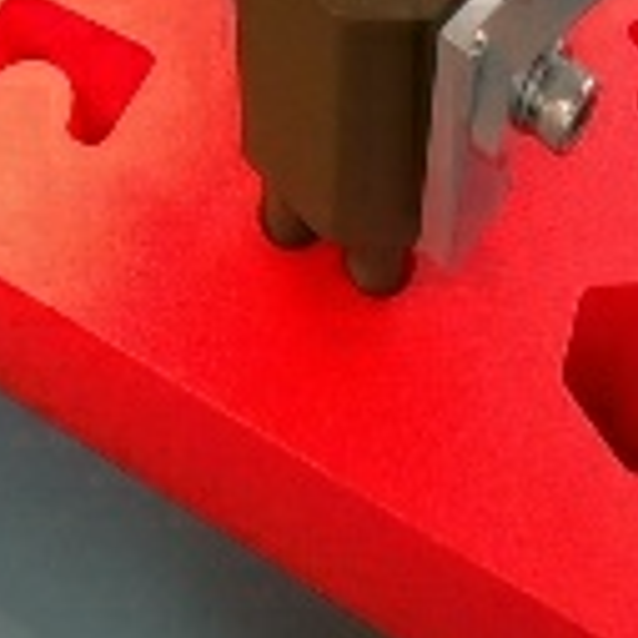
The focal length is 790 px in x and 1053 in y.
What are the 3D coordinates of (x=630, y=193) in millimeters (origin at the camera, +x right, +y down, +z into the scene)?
(70, -21, 174)

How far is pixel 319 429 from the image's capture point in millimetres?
146

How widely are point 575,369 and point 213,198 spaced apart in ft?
0.287

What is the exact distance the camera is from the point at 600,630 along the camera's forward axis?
134mm

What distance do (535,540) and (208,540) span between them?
0.081 metres

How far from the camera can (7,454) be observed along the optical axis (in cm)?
19.3

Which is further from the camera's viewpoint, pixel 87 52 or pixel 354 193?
pixel 87 52

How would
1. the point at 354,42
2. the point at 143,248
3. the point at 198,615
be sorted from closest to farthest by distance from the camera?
the point at 354,42 < the point at 143,248 < the point at 198,615

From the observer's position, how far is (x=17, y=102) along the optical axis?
6.87 inches

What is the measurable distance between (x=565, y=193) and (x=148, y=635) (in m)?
0.119

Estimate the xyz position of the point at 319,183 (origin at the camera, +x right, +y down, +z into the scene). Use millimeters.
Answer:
(0, -17, 134)

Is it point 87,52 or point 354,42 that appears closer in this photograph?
point 354,42

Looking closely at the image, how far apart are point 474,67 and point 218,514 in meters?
0.106

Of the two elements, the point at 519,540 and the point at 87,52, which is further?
the point at 87,52

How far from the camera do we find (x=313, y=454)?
144 mm

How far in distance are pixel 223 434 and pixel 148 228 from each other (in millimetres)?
36

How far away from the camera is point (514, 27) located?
10.7cm

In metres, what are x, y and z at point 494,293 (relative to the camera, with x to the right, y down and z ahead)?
(0.036, -0.004, 0.161)

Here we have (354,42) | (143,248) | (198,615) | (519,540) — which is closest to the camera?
(354,42)

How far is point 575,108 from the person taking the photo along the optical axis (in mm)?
106

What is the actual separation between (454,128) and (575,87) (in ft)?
0.058

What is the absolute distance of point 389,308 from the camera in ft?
0.517

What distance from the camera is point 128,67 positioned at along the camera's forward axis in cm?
19.0
